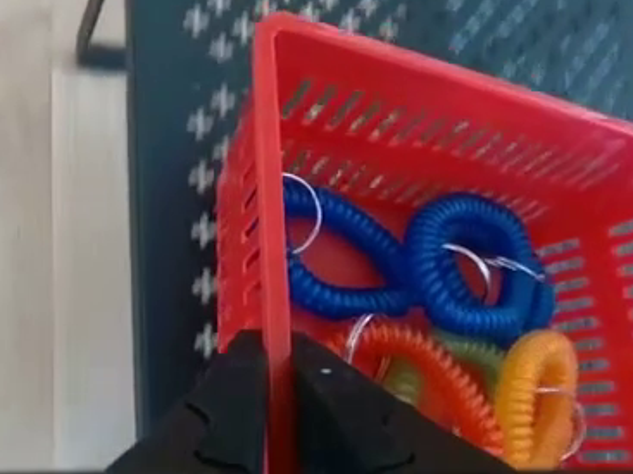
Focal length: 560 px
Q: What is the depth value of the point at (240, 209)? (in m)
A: 0.131 m.
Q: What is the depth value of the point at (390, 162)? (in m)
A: 0.175 m.
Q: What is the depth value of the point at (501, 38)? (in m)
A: 0.234 m.
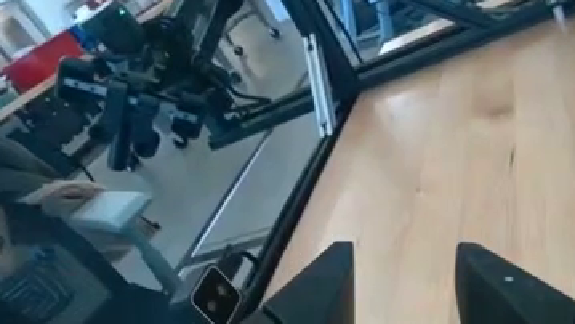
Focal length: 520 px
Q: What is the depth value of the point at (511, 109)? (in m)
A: 0.494 m.
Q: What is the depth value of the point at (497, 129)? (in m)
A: 0.479 m.
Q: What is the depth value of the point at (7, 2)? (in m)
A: 4.208 m.
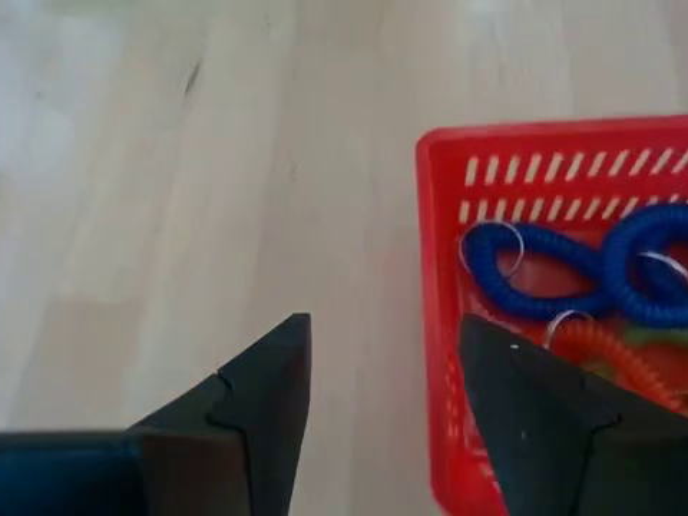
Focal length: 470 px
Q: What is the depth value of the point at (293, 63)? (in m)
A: 0.245 m.
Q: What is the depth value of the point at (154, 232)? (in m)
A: 0.216 m.
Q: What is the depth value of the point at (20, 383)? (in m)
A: 0.196 m.
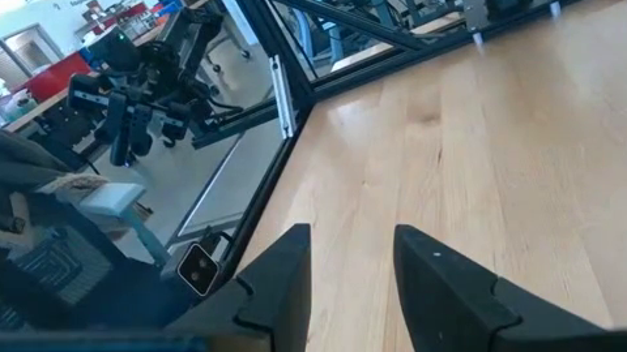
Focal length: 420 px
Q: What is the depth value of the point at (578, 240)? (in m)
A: 0.288 m.
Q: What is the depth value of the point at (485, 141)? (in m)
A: 0.429 m.
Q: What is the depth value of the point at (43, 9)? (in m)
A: 3.913 m.
